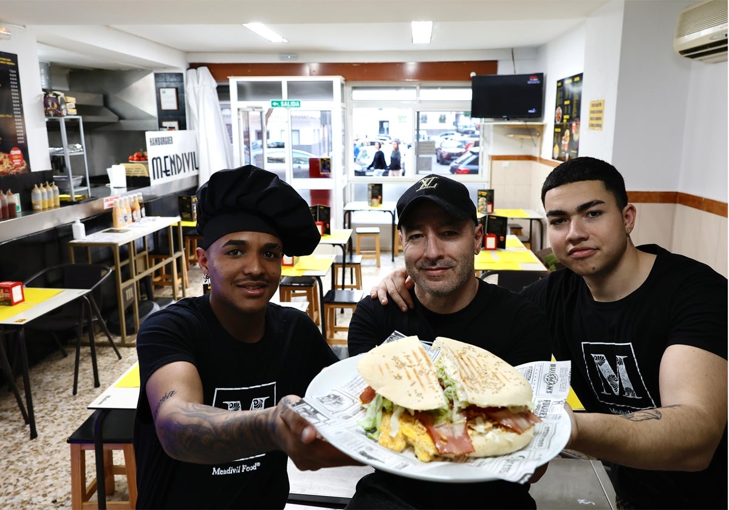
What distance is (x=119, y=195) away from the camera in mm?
6168

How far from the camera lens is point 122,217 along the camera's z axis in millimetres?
5973

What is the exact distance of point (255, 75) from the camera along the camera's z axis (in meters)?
9.03

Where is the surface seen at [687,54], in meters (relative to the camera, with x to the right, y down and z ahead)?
(2.33, -1.45, 3.91)

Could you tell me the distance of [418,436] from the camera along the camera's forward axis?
1036 millimetres

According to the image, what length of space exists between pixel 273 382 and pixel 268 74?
8.35 metres

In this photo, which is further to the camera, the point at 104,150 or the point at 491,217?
the point at 104,150

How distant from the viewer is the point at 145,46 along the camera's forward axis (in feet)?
24.6

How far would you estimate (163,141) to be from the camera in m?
7.40

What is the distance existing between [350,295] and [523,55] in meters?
5.94

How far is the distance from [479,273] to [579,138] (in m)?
1.98

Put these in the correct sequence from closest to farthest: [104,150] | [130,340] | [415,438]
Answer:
[415,438], [130,340], [104,150]

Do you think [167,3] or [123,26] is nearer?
[167,3]

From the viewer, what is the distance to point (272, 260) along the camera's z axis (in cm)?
151

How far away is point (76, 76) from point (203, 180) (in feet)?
8.34

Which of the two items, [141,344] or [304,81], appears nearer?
[141,344]

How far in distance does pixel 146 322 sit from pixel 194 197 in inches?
251

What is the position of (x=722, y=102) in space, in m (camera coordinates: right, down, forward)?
(2.51, -1.07, 3.80)

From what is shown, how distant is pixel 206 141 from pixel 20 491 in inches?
263

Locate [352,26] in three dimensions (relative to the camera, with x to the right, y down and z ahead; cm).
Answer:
(-14, -274, 649)

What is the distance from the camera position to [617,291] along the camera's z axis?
174 cm

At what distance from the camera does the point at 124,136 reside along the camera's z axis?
8828 mm

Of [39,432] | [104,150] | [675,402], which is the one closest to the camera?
[675,402]
